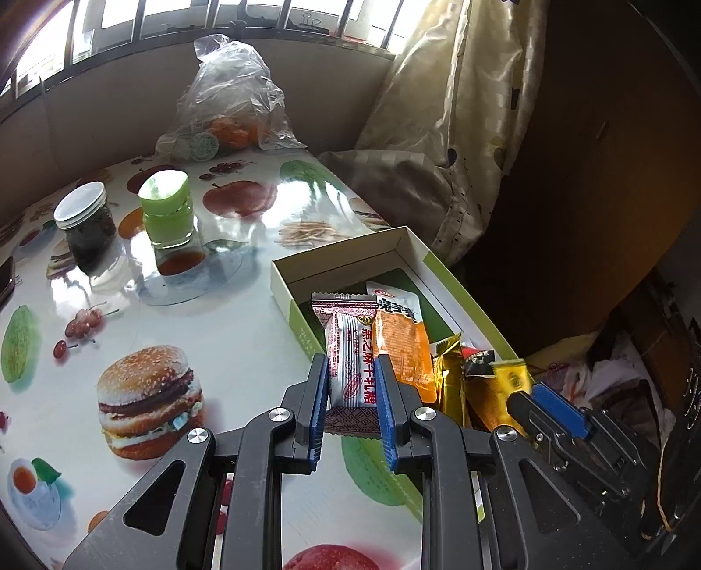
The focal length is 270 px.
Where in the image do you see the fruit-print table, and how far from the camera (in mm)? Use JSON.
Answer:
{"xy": [175, 316], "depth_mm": 187}

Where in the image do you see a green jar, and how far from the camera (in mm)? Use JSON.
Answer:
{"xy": [169, 206], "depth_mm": 192}

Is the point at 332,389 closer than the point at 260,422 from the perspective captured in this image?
No

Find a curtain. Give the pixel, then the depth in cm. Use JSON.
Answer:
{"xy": [438, 132], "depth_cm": 51.9}

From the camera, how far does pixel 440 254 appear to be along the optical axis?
56.8 centimetres

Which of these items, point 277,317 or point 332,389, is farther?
point 277,317

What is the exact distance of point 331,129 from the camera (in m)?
0.558

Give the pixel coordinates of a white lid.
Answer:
(80, 202)

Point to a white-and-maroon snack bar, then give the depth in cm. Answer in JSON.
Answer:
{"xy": [351, 351], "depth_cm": 11.9}

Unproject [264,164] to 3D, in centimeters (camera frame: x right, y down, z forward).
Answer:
(-12.5, -19.4, 35.5)

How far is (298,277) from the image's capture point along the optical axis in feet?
0.755

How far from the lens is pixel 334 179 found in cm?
36.6

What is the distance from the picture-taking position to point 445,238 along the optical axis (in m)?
0.565

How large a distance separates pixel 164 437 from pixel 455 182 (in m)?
0.624

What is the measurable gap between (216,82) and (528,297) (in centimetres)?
98.1

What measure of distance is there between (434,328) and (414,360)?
0.226 ft

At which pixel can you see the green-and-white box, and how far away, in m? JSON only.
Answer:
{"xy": [342, 259], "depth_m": 0.248}

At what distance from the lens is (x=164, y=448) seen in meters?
0.127

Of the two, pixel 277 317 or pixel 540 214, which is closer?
pixel 277 317

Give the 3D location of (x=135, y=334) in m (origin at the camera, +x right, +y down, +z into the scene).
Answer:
(-0.172, 0.032, 0.166)

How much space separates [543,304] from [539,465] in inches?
35.26

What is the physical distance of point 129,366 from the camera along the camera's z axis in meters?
0.150

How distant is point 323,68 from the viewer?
42.6cm
